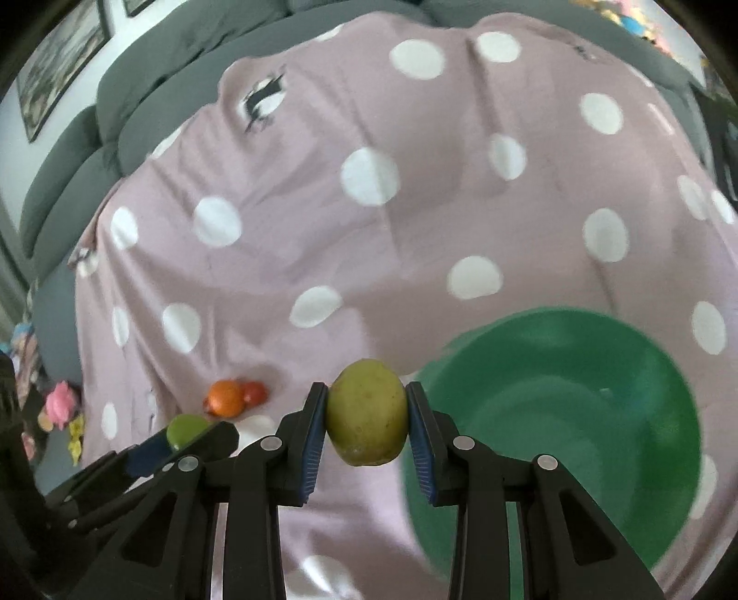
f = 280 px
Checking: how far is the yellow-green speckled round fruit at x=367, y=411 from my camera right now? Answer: 9.6 cm
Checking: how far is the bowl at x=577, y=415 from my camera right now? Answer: 17.9 cm
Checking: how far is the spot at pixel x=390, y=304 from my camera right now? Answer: 33.4 cm
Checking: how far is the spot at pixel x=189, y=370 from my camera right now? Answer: 32.2 cm
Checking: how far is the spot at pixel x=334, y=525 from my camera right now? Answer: 18.0 cm
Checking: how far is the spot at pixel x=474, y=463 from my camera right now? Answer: 6.7 cm
